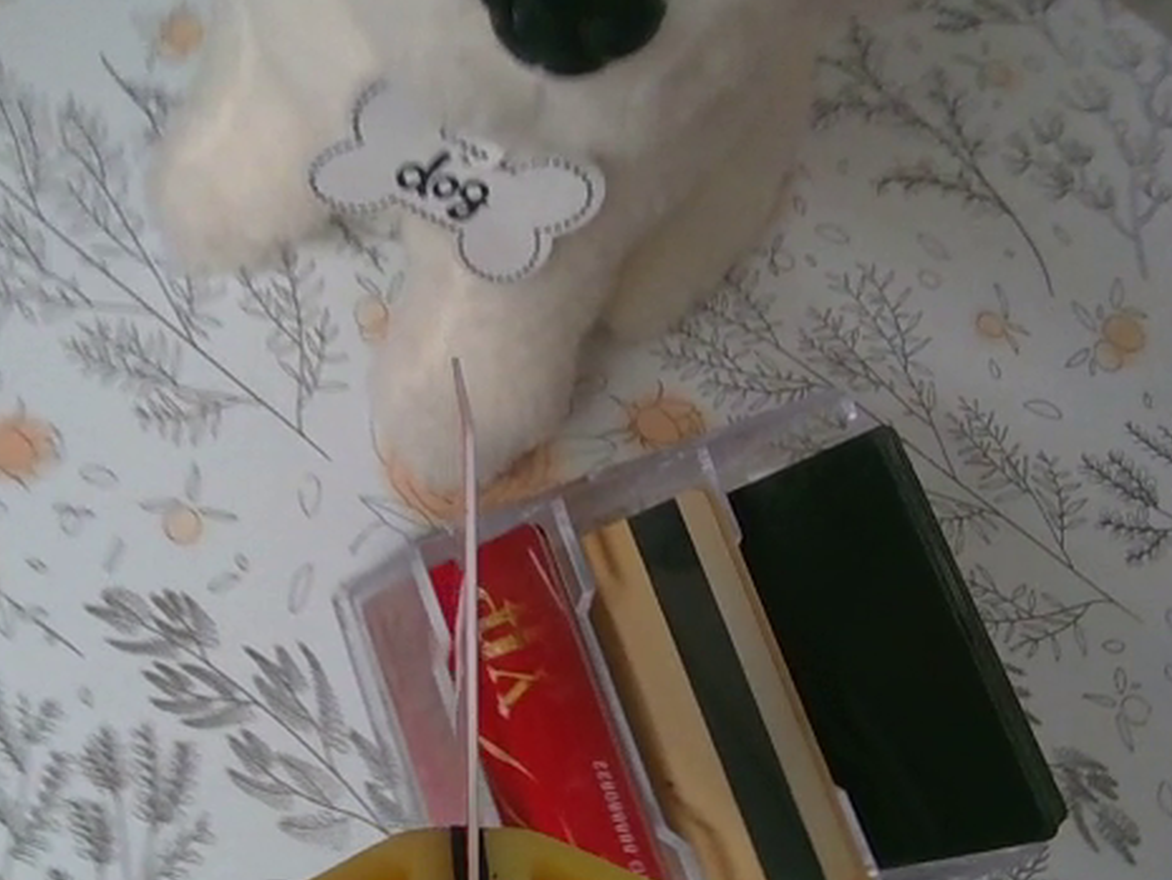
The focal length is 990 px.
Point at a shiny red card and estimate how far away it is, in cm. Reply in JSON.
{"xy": [553, 760], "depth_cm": 21.2}
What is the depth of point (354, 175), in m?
0.181
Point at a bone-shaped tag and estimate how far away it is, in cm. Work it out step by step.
Pixel: (507, 208)
Edge pixels: (343, 144), (565, 233)
Span in the image = sqrt((565 - 343)^2 + (233 - 144)^2) = 239 px
Actual span: about 4.6 cm
Distance = focal length * actual span / span in the image = 990 * 4.6 / 239 = 19.1 cm
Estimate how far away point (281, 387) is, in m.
0.267
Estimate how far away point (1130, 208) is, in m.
0.307
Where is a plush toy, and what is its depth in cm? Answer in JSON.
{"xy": [568, 86], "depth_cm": 11.9}
